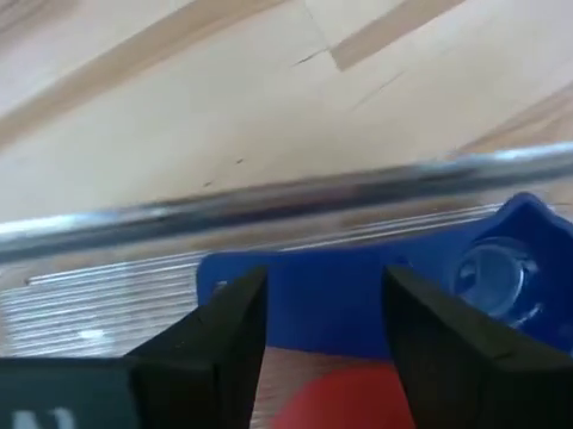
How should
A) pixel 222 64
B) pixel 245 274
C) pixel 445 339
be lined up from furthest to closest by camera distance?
pixel 222 64 > pixel 245 274 > pixel 445 339

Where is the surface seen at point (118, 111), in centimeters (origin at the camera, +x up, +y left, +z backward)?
(3.4, 5.5, -12.8)

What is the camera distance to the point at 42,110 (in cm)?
12.6

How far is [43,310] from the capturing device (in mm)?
133

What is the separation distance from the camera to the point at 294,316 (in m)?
0.120

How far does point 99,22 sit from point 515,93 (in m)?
0.145

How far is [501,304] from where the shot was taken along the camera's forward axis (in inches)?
4.68

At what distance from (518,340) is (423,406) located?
0.090 ft

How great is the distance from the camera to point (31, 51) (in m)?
0.124

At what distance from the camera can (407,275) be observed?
0.097 meters

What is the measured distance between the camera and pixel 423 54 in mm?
135

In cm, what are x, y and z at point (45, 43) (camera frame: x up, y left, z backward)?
(5.5, 7.7, -12.4)

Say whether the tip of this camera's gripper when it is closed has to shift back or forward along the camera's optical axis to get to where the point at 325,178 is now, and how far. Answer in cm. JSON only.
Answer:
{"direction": "forward", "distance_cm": 2.8}

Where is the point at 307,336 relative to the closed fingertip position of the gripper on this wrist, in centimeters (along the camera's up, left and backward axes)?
(-1.9, 0.5, -1.0)

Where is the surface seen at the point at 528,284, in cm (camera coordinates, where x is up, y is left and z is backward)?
(-2.1, -7.4, -11.8)

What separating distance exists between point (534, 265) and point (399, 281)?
54 millimetres

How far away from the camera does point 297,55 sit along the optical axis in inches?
5.17

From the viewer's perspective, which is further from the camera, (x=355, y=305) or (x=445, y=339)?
(x=355, y=305)

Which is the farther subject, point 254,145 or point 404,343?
point 254,145

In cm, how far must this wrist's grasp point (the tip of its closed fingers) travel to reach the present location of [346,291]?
1.2

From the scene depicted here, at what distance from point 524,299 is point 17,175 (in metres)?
0.167

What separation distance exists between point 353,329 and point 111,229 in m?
0.086

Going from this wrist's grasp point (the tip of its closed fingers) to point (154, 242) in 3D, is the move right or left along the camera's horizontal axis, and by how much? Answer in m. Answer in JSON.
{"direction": "left", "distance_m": 0.056}

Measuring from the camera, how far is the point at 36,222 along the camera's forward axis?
0.427 ft

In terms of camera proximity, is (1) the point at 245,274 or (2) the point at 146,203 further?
(2) the point at 146,203

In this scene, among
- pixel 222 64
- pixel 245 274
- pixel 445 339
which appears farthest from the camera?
pixel 222 64

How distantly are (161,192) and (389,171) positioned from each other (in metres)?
0.080
